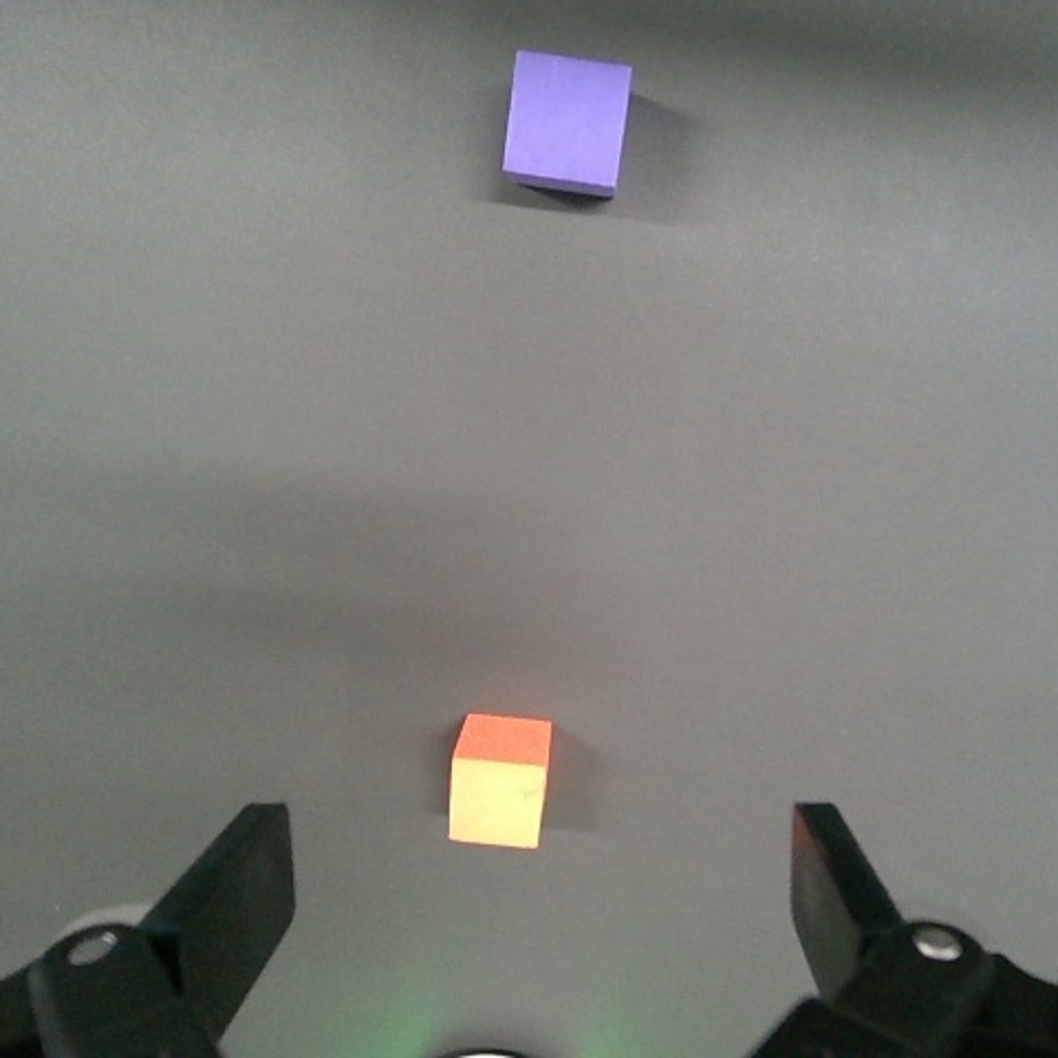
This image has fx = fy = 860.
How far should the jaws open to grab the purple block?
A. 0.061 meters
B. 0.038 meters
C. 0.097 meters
A.
